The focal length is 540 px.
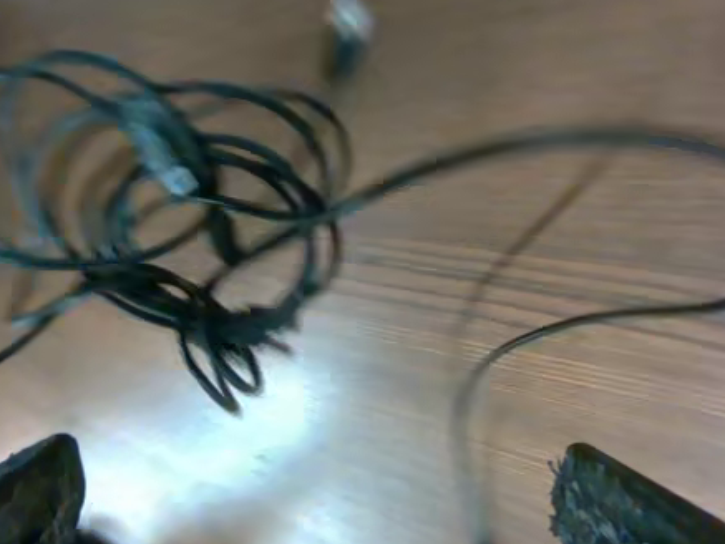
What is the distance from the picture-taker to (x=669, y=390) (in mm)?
242

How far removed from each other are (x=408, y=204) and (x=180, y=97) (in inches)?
8.95

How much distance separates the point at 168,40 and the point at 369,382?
31.2cm

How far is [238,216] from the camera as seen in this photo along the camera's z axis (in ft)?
1.288

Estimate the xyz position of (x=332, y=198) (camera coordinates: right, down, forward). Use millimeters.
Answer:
(-19, -47, 339)

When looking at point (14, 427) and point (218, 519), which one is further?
point (14, 427)

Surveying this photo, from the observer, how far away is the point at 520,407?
28.1 cm

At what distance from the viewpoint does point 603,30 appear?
0.798 feet

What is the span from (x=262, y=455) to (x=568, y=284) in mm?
256

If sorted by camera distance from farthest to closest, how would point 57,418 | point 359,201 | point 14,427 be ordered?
point 14,427 → point 57,418 → point 359,201

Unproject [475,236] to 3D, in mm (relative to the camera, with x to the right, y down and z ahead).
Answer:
(58, -19, 287)

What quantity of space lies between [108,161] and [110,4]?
140 millimetres

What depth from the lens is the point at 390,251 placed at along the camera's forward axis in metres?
0.318

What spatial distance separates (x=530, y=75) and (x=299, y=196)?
159 millimetres

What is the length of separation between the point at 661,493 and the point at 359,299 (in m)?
0.262

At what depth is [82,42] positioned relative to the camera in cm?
49.9

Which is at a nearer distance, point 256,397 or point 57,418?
point 256,397

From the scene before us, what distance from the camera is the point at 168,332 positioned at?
1.495 ft

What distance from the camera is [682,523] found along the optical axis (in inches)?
2.69

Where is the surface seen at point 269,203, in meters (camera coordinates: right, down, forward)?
(-0.065, -0.048, 0.370)

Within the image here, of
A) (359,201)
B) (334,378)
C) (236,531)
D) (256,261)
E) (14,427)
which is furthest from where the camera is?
(14,427)

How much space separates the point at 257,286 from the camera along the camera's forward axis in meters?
0.385

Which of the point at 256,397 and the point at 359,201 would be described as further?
the point at 256,397
